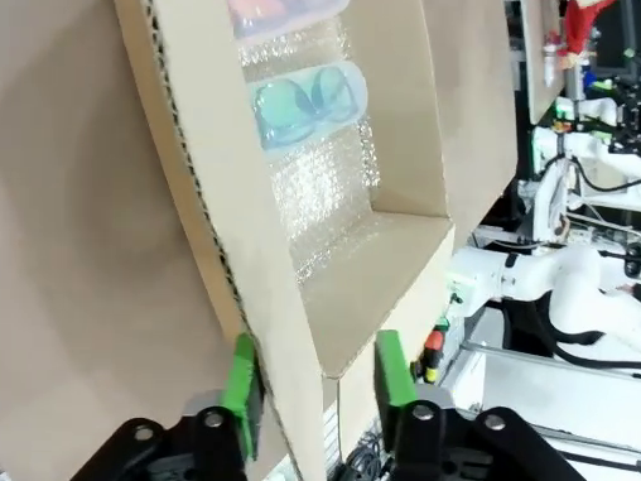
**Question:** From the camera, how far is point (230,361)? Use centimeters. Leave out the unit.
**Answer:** 37.4

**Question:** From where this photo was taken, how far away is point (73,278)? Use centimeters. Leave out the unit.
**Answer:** 25.5

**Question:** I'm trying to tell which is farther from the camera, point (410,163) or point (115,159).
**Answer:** point (410,163)

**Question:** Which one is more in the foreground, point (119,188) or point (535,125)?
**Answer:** point (119,188)

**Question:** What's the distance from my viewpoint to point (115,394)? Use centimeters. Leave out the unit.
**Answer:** 28.6

